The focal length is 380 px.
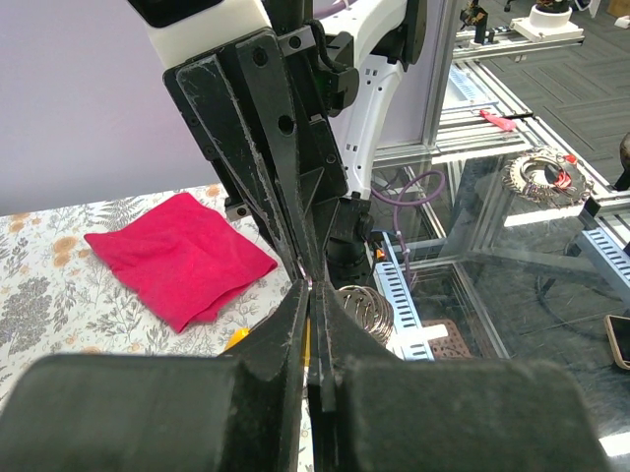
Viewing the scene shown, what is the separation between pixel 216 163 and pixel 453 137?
0.797 metres

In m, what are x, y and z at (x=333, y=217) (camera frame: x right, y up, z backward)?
(0.009, 0.014, -0.224)

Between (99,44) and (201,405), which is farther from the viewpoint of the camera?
(99,44)

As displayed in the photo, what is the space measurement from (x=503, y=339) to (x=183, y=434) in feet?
1.967

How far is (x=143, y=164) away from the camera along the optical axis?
32.50 inches

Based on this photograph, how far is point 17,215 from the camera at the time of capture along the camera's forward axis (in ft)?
2.639

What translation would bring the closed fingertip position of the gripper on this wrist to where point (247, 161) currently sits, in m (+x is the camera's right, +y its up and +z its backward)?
(-0.030, 0.057, -0.035)

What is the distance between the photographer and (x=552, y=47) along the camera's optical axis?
117.7 centimetres

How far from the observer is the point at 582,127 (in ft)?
7.785

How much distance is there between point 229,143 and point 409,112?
72.8cm

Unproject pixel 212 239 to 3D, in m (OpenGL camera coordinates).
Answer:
(-0.189, 0.003, -0.686)

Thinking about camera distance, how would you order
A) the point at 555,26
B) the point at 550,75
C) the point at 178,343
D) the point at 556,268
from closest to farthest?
1. the point at 178,343
2. the point at 556,268
3. the point at 555,26
4. the point at 550,75

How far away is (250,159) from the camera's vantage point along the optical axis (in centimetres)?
18.4

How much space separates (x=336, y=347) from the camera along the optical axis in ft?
0.270

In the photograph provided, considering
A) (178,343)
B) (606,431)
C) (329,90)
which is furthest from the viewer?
(178,343)

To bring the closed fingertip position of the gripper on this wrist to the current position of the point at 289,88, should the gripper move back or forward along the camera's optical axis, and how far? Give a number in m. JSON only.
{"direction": "forward", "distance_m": 0.031}

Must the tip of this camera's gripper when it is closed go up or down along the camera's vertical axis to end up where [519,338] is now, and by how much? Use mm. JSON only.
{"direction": "down", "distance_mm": 122}

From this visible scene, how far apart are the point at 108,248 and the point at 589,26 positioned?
4.400m

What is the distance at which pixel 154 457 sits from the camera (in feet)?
0.094

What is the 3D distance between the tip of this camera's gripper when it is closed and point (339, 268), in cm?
48.5

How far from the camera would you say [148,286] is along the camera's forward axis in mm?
627

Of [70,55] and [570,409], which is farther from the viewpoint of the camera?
[70,55]

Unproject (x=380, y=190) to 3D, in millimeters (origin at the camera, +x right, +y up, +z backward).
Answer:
(129, 105, -788)

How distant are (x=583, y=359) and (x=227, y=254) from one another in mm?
554

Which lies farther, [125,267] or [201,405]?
[125,267]

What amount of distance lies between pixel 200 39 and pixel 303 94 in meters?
0.059

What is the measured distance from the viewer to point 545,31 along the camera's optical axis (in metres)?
1.156
